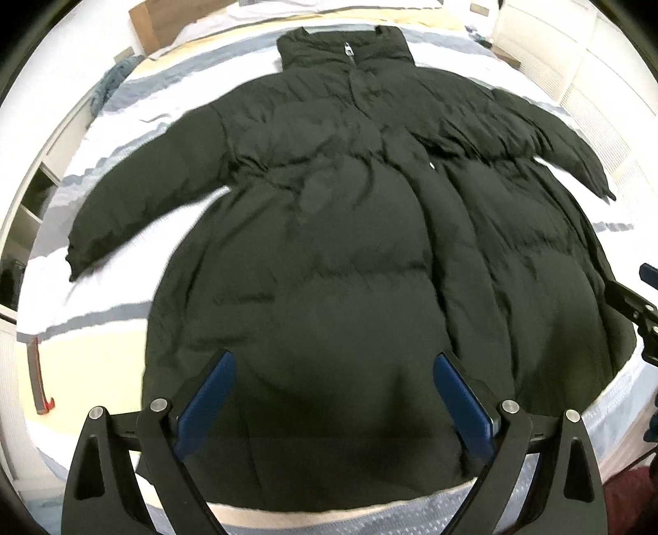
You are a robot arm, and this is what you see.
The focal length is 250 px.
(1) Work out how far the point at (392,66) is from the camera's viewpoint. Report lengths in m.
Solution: 0.356
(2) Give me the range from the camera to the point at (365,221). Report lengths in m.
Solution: 0.189
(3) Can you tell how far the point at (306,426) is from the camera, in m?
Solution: 0.149
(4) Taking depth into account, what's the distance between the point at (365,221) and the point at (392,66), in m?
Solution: 0.420
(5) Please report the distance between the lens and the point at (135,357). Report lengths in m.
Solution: 0.223
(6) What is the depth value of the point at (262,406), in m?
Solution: 0.158
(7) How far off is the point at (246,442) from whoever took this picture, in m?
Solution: 0.149
